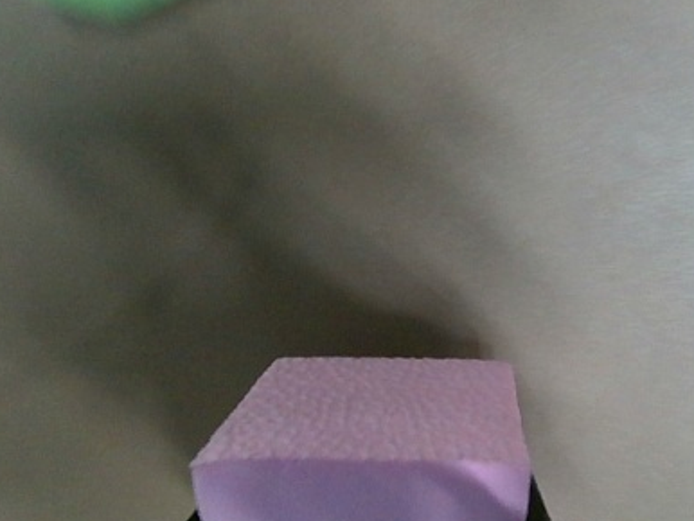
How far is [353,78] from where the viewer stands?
0.18 metres

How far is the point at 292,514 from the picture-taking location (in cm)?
11.6

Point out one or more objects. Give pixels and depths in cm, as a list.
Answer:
- pink block (364,516): 11.4 cm

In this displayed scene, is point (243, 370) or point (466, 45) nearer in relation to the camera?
point (466, 45)

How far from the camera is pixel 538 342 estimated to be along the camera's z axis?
18.1cm

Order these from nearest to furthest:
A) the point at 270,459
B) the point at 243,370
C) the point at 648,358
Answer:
the point at 270,459, the point at 648,358, the point at 243,370

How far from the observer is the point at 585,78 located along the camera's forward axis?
168 millimetres

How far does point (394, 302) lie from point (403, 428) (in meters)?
0.07

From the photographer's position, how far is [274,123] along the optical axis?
19.0 centimetres

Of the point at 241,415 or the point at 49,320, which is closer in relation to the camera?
the point at 241,415

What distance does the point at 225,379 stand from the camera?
8.03 inches

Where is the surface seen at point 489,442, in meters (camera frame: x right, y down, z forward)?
(0.024, 0.031, 0.117)

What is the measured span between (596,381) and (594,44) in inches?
3.44

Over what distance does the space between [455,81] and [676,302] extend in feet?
0.27

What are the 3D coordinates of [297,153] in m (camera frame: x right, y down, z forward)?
(-0.013, -0.029, 0.189)

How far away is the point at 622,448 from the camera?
17.9cm

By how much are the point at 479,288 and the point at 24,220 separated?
13.2cm

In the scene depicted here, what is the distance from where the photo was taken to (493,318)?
0.600 ft
